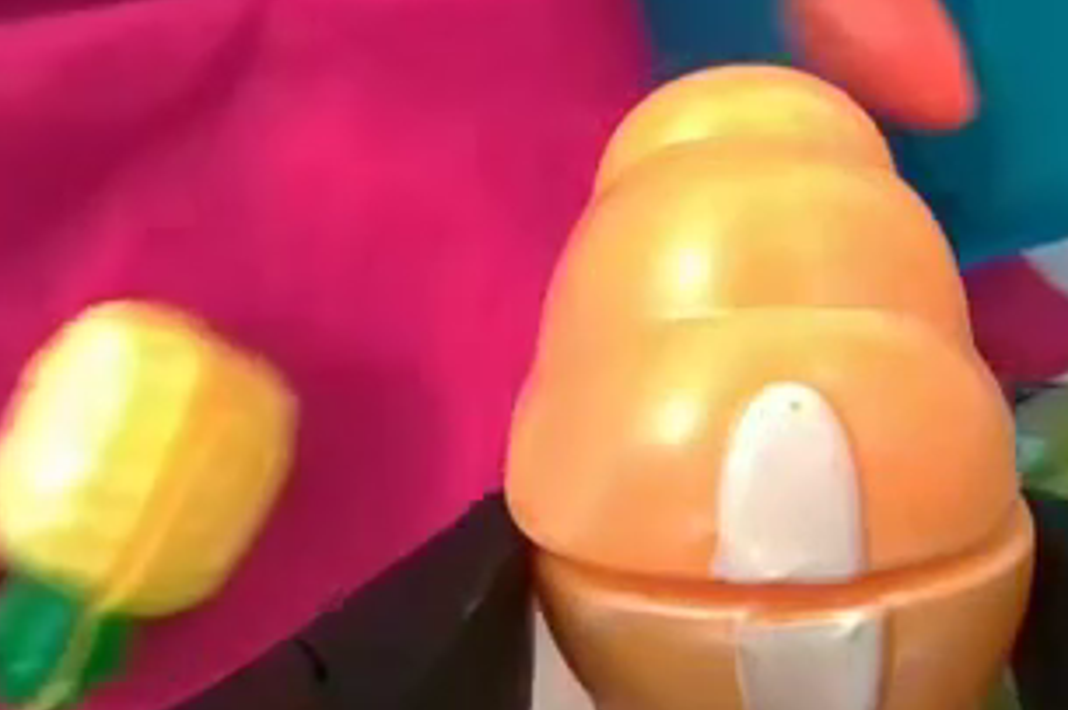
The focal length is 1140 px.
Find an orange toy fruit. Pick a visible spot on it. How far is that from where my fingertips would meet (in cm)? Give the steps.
Where the fingertips would meet: at (791, 555), depth ~ 11.0 cm
Orange toy fruit: at (761, 438), depth ~ 8.2 cm
Ahead = object depth - fingertip depth = 8.2 - 11.0 = -2.8 cm
Right of the fingertips ~ -0.5 cm
Down from the fingertips ~ -1.3 cm
Distance = sqrt(ahead**2 + right**2 + down**2) = sqrt((-2.8)**2 + (-0.5)**2 + (-1.3)**2) = 3.1 cm
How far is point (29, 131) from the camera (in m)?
0.219
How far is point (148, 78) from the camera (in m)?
0.230
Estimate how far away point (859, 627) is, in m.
0.083
